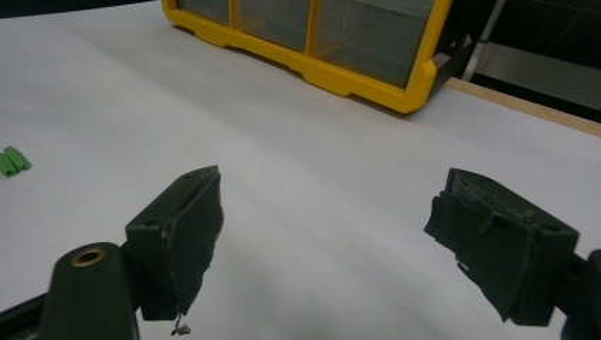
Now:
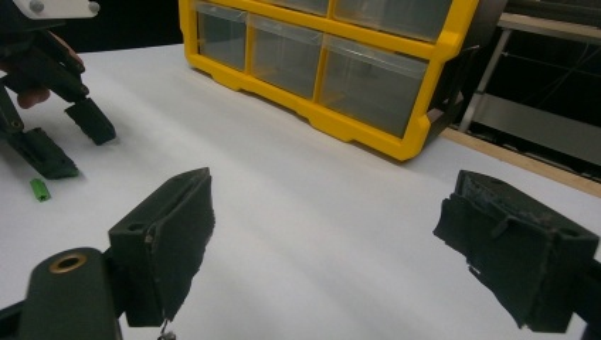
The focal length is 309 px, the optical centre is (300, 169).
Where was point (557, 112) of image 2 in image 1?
[565, 58]
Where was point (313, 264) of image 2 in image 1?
[313, 229]
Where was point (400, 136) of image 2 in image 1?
[402, 87]
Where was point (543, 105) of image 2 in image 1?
[550, 51]
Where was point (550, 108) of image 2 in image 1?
[558, 54]
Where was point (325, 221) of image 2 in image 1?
[324, 183]
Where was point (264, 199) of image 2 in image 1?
[257, 162]
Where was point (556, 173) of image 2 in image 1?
[570, 120]
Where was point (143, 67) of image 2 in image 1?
[119, 27]
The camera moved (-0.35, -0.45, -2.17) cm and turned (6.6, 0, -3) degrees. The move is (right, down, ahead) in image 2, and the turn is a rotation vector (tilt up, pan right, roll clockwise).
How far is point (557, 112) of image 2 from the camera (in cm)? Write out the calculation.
Same point in image 1: (565, 58)
Lens distortion: small
With the camera's turn undone = (565, 58) rotated by (-6.6, 0, 3) degrees = (561, 110)
Shift in x = 561 - 557 = 4 px, too small to triangulate
Estimated depth ~ 137.5 cm
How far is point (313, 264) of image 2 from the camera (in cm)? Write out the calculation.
Same point in image 1: (313, 229)
Lens distortion: small
With the camera's turn undone = (313, 229) rotated by (-6.6, 0, 3) degrees = (309, 268)
Shift in x = 309 - 313 = -4 px, too small to triangulate
Estimated depth ~ 20.7 cm
